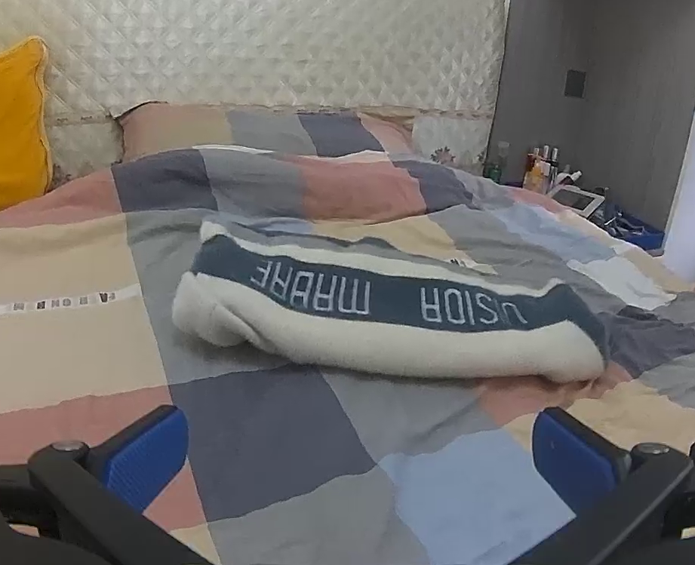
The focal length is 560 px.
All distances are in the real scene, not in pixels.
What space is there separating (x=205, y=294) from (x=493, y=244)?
0.605 m

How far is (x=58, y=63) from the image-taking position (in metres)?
1.065

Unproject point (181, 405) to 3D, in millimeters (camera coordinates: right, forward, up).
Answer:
(-166, 543, -122)

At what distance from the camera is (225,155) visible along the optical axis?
1025mm

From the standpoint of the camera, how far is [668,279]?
962 mm

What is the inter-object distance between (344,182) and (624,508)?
104.1 centimetres

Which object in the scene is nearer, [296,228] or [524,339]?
[524,339]

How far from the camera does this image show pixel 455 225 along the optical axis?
109.1 cm

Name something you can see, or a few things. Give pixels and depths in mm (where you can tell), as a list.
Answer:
- quilted headboard (250,28): 1240 mm
- dark teal lettered band (386,314)

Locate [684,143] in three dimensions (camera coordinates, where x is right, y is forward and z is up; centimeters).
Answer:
(97.9, 141.6, 40.6)

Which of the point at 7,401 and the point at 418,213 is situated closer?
the point at 7,401

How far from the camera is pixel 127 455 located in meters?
0.102

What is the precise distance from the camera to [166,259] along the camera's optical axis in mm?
832

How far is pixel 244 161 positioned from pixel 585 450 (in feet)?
3.246

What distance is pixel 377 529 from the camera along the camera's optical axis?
1.377ft

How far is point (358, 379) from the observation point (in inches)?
24.40

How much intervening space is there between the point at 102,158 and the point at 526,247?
926 millimetres

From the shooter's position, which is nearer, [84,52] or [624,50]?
[84,52]
